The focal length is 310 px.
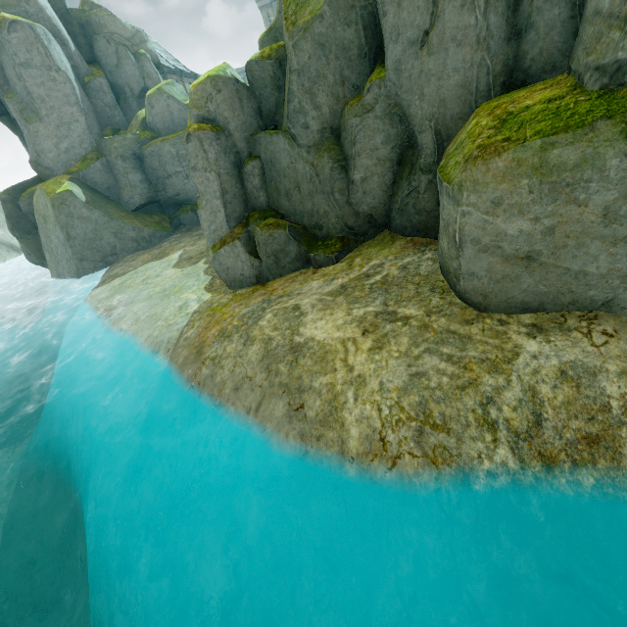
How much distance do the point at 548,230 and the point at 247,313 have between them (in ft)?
21.3

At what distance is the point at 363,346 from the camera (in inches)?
221

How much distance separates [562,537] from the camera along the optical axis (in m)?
3.98

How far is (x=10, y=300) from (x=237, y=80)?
46227 millimetres

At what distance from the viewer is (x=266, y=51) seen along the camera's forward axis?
27.5 ft

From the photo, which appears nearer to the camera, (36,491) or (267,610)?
(267,610)

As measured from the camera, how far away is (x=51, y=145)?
20531 millimetres

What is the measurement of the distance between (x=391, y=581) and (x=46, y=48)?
101 feet

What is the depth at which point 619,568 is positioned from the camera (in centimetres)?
377

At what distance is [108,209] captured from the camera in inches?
830

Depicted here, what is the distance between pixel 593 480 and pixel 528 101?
17.0ft

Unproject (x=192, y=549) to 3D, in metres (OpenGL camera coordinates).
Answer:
(-2.28, -4.44, -5.91)

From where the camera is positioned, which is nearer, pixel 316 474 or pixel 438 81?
pixel 316 474

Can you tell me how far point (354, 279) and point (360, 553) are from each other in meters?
5.24

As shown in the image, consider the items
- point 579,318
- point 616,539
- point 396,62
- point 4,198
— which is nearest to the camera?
point 616,539

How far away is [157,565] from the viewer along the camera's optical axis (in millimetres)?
6066

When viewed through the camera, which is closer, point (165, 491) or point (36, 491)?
point (165, 491)

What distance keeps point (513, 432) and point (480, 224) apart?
2.88 metres

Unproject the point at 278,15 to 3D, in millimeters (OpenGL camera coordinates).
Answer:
(-1102, 9449, -9930)

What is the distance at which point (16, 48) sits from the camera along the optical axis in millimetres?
18781

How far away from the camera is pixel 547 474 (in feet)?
13.4

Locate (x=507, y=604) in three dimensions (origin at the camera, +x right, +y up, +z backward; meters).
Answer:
(2.54, -3.80, -4.09)

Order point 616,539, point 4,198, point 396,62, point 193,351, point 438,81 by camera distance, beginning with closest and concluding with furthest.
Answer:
point 616,539, point 438,81, point 396,62, point 193,351, point 4,198
